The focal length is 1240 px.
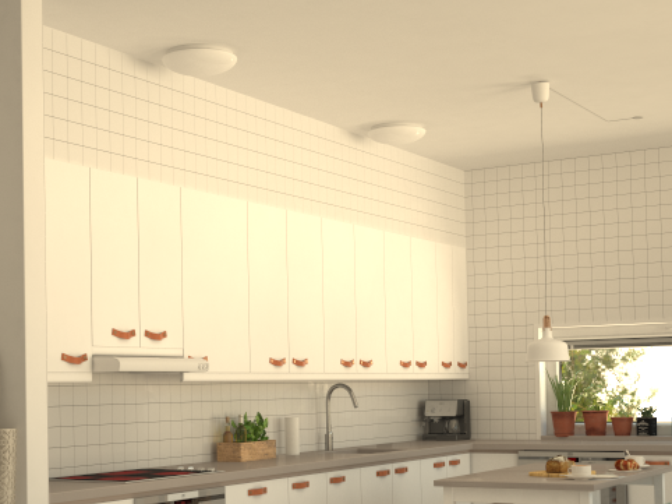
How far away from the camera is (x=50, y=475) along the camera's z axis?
18.3 ft

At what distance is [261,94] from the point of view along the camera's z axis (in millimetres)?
6690

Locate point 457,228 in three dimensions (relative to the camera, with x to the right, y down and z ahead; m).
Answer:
(0.88, -0.17, 9.10)

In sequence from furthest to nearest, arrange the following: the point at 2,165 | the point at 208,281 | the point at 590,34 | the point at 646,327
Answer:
1. the point at 646,327
2. the point at 208,281
3. the point at 590,34
4. the point at 2,165

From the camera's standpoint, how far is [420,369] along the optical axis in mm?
8365

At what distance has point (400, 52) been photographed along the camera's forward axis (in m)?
5.96

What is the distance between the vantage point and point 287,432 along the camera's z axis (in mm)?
7276

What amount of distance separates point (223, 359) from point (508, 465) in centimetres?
279

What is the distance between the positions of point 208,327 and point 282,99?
4.60 feet

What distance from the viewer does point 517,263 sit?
899cm

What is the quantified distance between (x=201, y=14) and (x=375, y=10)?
731 millimetres

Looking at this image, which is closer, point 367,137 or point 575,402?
point 367,137

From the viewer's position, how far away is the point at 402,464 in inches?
296

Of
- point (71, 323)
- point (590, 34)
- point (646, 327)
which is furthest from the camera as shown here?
point (646, 327)

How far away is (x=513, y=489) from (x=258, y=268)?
182 centimetres

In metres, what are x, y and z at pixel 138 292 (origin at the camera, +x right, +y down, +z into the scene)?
(-0.92, 0.19, 5.74)

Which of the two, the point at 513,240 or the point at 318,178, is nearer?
the point at 318,178

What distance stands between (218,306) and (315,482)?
1120 millimetres

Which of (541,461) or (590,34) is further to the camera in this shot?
(541,461)

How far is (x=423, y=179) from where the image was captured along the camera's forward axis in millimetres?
8622

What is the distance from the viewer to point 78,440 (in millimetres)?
5774

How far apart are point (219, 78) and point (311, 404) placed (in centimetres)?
233

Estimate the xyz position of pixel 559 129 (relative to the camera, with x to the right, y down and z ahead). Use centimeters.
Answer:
(138, -75, 786)
